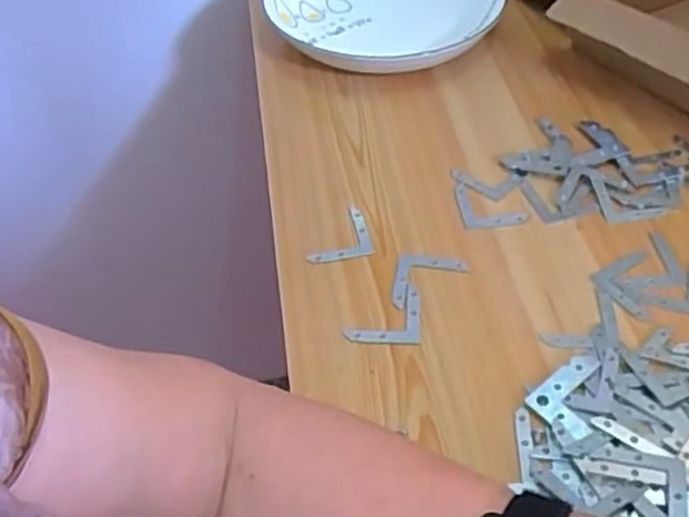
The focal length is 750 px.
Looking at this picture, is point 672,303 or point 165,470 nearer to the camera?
point 165,470

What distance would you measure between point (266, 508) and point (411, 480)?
57 mm

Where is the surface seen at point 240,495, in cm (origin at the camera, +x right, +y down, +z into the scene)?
(-4.1, 9.4, 29.9)

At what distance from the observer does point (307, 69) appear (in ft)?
2.011

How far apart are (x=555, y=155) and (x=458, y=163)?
6.9 centimetres

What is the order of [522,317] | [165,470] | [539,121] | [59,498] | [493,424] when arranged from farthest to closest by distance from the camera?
[539,121] → [522,317] → [493,424] → [165,470] → [59,498]

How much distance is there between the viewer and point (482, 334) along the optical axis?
0.416m

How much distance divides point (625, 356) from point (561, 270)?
2.78 inches

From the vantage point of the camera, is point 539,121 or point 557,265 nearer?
point 557,265

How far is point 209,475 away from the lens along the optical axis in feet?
0.962

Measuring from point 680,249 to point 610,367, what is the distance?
116mm

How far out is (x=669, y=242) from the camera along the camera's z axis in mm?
467

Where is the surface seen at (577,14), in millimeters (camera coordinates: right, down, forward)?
(180, -188, 571)

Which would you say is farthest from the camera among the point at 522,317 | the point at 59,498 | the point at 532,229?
the point at 532,229

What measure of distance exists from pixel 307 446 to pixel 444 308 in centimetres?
15.7

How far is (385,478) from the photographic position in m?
0.291

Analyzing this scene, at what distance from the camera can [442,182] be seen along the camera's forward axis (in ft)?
1.657

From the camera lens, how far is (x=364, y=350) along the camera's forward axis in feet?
1.368

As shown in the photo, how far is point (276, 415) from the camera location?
31.5 centimetres

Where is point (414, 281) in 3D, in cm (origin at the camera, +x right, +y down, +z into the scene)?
(4.2, 1.4, 44.9)

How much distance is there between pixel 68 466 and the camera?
249 mm

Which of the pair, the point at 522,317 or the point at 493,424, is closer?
the point at 493,424

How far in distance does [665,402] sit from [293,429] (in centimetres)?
19.9
